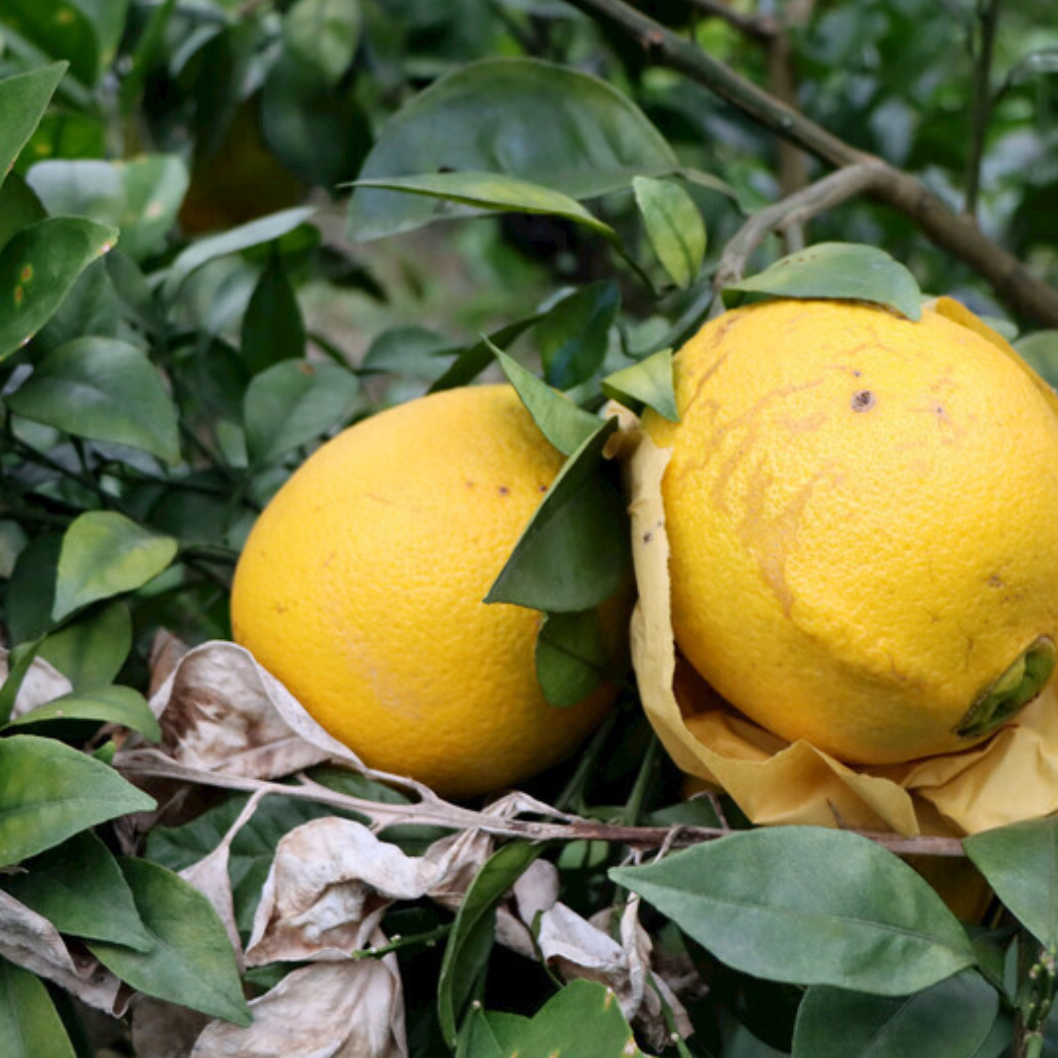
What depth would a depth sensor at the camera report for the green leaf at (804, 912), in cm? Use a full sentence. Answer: Along the camera's viewing axis, the green leaf at (804, 912) is 34.2 cm out.
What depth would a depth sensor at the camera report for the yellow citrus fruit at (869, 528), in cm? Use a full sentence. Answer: Along the camera's viewing axis, the yellow citrus fruit at (869, 528) is 34.5 cm out.
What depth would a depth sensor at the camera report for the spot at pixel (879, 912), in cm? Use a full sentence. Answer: Along the camera's viewing axis, the spot at pixel (879, 912) is 34.6 cm out.
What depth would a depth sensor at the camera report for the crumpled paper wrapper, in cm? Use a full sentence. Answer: Along the camera's viewing axis, the crumpled paper wrapper is 38.4 cm out.
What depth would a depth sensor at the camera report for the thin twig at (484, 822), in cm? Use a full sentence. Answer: Along the camera's viewing axis, the thin twig at (484, 822) is 37.4 cm out.
